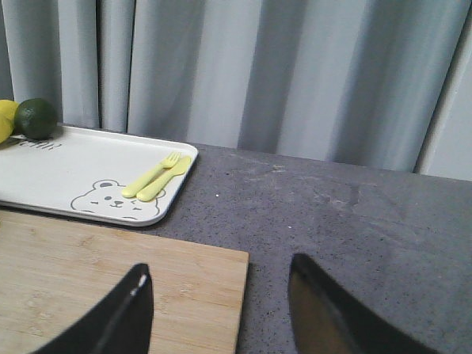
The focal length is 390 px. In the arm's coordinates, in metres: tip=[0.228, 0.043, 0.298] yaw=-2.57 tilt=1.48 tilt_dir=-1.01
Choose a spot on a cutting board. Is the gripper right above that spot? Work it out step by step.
Cutting board: pixel (43, 269)
Spot straight below the gripper: below the picture
Offset right in the picture ≈ -0.161 m
Offset up in the picture ≈ 0.208 m
Picture right, in the arm's axes = (cos(yaw), sin(yaw)) = (cos(-2.57), sin(-2.57)) = (-0.841, -0.541)
Picture up, in the arm's axes = (-sin(yaw), cos(yaw)) = (0.541, -0.841)
Move = offset right × picture right + offset up × picture up = -0.161 × (-0.841, -0.541) + 0.208 × (0.541, -0.841) = (0.248, -0.088) m
New position = tip + move = (0.228, 0.043) + (0.248, -0.088) = (0.476, -0.045) m
Length of the move = √(0.248² + (-0.088)²) = 0.263 m
Lined up (within 0.02 m)? 0.263 ≥ 0.02, so no
